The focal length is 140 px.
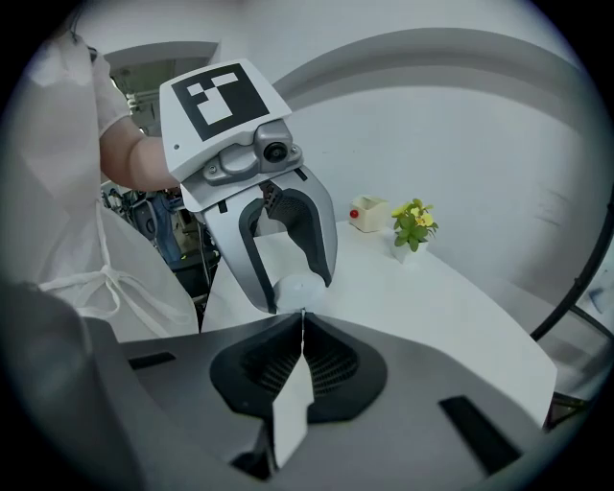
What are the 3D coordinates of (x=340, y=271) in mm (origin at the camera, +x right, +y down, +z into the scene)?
(75, 69, 341)

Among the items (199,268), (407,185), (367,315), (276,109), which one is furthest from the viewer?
(199,268)

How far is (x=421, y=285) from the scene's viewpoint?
27.2 cm

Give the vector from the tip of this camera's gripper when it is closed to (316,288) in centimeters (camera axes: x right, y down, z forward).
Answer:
(1.4, -1.0, 2.7)

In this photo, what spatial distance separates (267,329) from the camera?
6.2 cm

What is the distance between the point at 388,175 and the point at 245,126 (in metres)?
0.65

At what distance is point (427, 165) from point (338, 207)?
0.50 metres

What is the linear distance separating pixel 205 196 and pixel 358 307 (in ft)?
0.94

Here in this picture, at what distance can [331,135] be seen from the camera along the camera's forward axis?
0.65m

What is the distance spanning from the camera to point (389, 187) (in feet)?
1.91

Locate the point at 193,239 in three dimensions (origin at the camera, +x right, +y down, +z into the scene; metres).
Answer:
(-2.027, -0.070, 2.141)

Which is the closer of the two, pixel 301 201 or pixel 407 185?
pixel 301 201

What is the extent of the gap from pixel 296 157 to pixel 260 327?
138 millimetres

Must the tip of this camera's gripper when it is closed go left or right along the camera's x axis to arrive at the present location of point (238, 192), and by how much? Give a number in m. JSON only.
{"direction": "left", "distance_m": 0.055}

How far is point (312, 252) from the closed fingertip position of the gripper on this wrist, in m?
0.06

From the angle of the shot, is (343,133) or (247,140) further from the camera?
(343,133)

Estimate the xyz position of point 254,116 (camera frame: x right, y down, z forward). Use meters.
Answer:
(-0.046, -0.107, 0.095)

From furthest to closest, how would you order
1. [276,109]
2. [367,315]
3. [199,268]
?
[199,268], [367,315], [276,109]

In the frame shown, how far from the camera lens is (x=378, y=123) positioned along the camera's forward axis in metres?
0.48

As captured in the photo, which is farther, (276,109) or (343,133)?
(343,133)

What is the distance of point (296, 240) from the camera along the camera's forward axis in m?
0.16

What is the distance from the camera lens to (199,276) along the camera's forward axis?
0.59 metres

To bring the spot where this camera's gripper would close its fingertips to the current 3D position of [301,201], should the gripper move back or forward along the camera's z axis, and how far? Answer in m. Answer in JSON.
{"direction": "forward", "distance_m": 0.026}

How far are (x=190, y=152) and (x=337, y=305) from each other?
0.972 ft

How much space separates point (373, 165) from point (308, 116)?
0.49m

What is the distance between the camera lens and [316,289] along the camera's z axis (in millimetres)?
133

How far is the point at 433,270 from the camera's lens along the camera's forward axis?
30.3 cm
